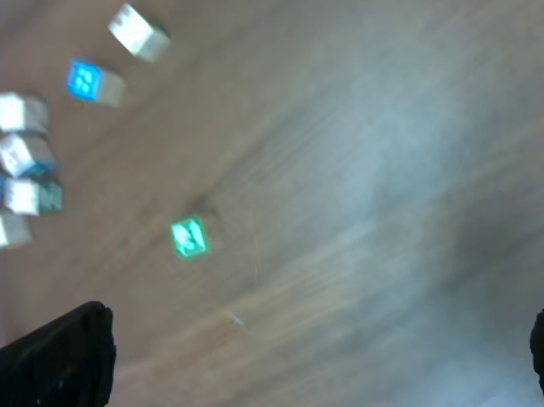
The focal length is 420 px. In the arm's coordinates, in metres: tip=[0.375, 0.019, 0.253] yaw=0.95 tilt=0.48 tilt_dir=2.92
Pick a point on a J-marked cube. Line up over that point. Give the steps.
J-marked cube: pixel (138, 36)
Going straight down, the gripper lands at: (396, 218)
Gap right in the picture ~ -0.227 m
Gap up in the picture ~ 0.161 m
Picture right, in the arm's axes = (cos(yaw), sin(yaw)) = (cos(0.95), sin(0.95)) = (0.582, 0.813)
Picture up, in the arm's axes = (-sin(yaw), cos(yaw)) = (-0.813, 0.582)
Move = gap right * picture right + gap up * picture up = -0.227 * (0.582, 0.813) + 0.161 * (-0.813, 0.582) = (-0.263, -0.091) m
New position = tip + move = (0.375, 0.019) + (-0.263, -0.091) = (0.112, -0.072) m
Length of the move = sqrt((-0.263)**2 + (-0.091)**2) = 0.278 m
Lined up to begin with (within 0.02 m)? 0.278 >= 0.02, so no
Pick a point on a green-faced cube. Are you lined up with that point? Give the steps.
Green-faced cube: pixel (190, 243)
Going straight down, the gripper lands at: (396, 218)
Gap right in the picture ~ -0.174 m
Gap up in the picture ~ -0.023 m
Picture right, in the arm's axes = (cos(yaw), sin(yaw)) = (cos(0.95), sin(0.95)) = (0.582, 0.813)
Picture up, in the arm's axes = (-sin(yaw), cos(yaw)) = (-0.813, 0.582)
Move = gap right * picture right + gap up * picture up = -0.174 * (0.582, 0.813) + (-0.023) * (-0.813, 0.582) = (-0.083, -0.155) m
New position = tip + move = (0.375, 0.019) + (-0.083, -0.155) = (0.292, -0.136) m
Length of the move = sqrt((-0.083)**2 + (-0.155)**2) = 0.176 m
Lined up (within 0.02 m)? 0.176 >= 0.02, so no
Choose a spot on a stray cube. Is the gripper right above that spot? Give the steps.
Stray cube: pixel (18, 110)
Going straight down, the gripper lands at: (396, 218)
Gap right in the picture ~ -0.363 m
Gap up in the picture ~ 0.099 m
Picture right, in the arm's axes = (cos(yaw), sin(yaw)) = (cos(0.95), sin(0.95)) = (0.582, 0.813)
Picture up, in the arm's axes = (-sin(yaw), cos(yaw)) = (-0.813, 0.582)
Move = gap right * picture right + gap up * picture up = -0.363 * (0.582, 0.813) + 0.099 * (-0.813, 0.582) = (-0.292, -0.238) m
New position = tip + move = (0.375, 0.019) + (-0.292, -0.238) = (0.083, -0.219) m
Length of the move = sqrt((-0.292)**2 + (-0.238)**2) = 0.377 m
Lined up (within 0.02 m)? 0.377 >= 0.02, so no
